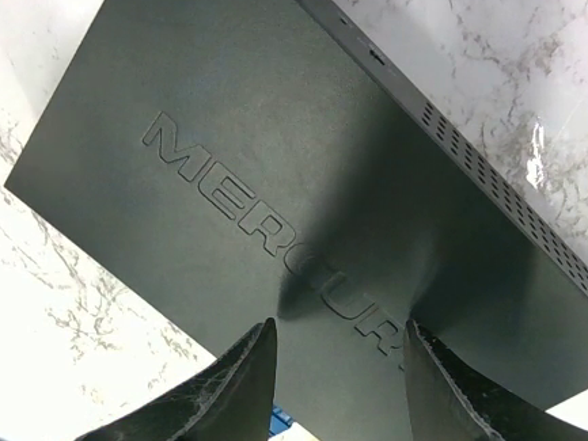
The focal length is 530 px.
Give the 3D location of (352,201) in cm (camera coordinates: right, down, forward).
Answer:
(1.5, -0.5, 13.4)

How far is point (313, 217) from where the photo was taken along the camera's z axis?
13.9 cm

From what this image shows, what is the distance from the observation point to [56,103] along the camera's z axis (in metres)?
0.147

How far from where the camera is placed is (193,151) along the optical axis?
14.1 centimetres

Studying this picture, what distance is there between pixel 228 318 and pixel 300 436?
0.268 feet

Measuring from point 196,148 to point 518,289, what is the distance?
0.090 m

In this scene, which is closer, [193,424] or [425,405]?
[193,424]

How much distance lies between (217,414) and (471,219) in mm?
76

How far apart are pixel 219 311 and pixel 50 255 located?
84 mm

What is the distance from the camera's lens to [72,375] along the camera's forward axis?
0.777 ft

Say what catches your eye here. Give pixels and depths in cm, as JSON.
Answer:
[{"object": "switch", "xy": [307, 181], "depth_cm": 13.5}]

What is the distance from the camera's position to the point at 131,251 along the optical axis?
0.162 m

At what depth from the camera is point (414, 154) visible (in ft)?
0.406

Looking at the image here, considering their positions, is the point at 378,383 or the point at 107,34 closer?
the point at 107,34

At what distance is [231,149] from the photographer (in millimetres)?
137

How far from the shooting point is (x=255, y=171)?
0.138 meters

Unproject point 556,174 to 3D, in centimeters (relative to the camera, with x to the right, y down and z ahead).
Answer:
(7.2, -1.3, 14.0)
